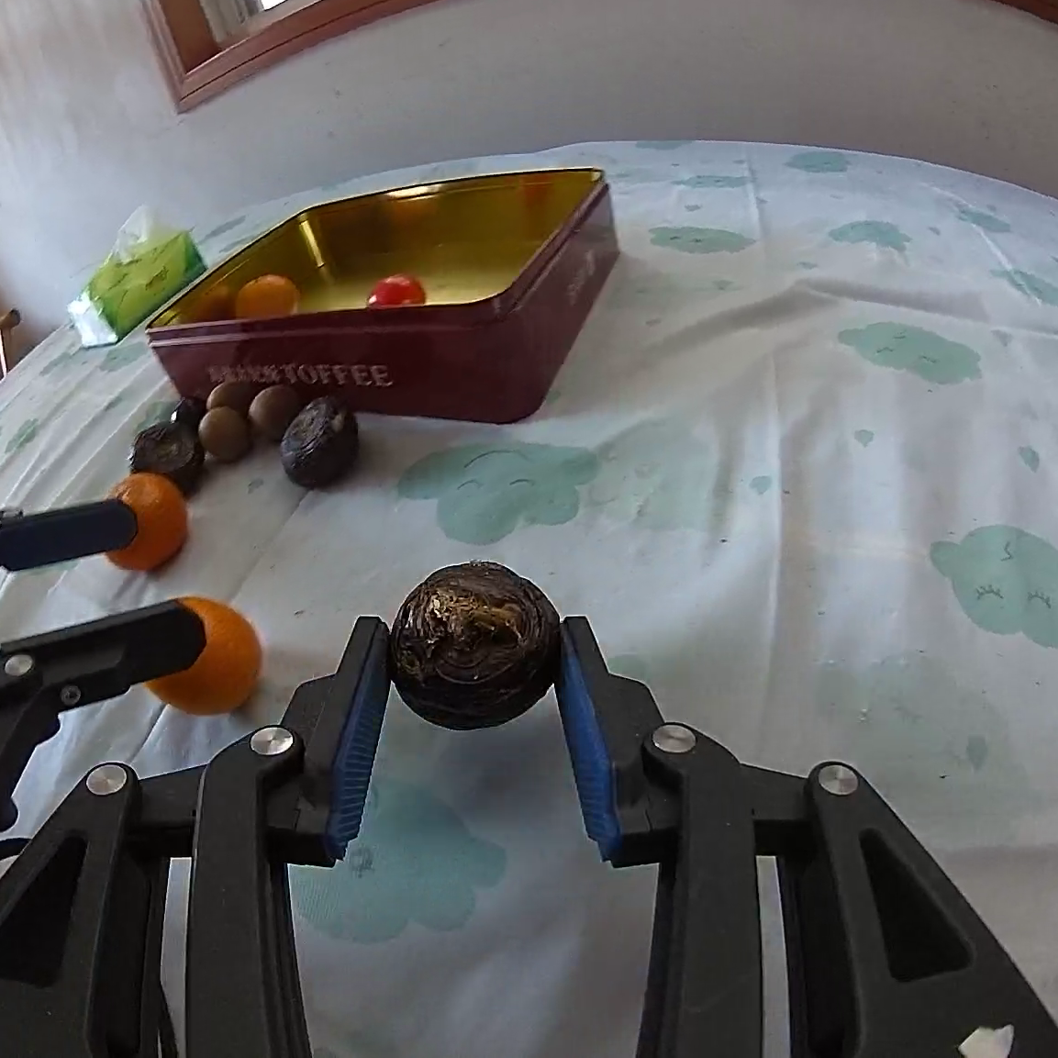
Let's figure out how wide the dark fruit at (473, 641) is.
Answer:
35 mm
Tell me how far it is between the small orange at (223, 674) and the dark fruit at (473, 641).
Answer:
Roughly 77 mm.
